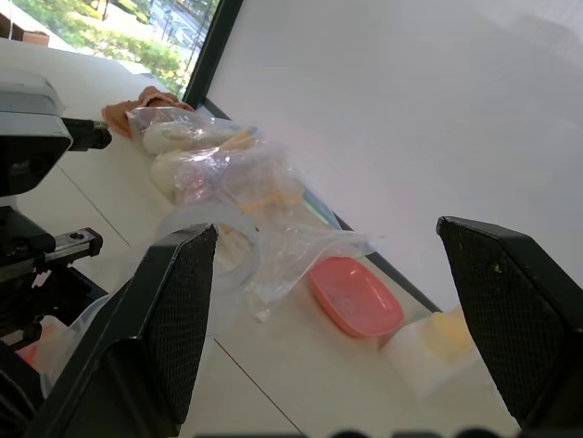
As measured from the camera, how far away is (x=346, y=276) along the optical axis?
1.806ft

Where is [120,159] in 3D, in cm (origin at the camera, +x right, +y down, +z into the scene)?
(-25.6, -8.9, 53.9)

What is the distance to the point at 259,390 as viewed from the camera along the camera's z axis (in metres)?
0.35

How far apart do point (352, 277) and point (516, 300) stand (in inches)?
19.40

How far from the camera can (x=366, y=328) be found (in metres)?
0.48

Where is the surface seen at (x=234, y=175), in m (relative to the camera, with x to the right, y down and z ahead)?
(-0.084, -0.064, 0.544)

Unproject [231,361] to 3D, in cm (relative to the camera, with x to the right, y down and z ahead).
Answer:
(-5.9, 14.0, 35.7)

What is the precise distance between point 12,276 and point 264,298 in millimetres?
311

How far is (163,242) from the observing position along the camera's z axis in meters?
0.08

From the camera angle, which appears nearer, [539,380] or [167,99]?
[539,380]

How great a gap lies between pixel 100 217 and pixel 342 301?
32.8 centimetres

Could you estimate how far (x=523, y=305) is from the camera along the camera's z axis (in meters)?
0.07

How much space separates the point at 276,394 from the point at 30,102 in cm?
31.5

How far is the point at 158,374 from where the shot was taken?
63mm

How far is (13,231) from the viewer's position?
15.1 centimetres

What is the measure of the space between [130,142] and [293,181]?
29.5cm

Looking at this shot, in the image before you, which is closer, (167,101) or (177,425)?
(177,425)

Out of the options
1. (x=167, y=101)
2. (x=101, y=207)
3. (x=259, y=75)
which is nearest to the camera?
(x=101, y=207)

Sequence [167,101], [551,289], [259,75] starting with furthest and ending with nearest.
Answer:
[259,75]
[167,101]
[551,289]

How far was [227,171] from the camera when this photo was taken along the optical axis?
54.0 centimetres

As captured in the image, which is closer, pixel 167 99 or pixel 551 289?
pixel 551 289

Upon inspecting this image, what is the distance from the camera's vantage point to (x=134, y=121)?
1.708 ft

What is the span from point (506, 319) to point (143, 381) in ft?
0.23
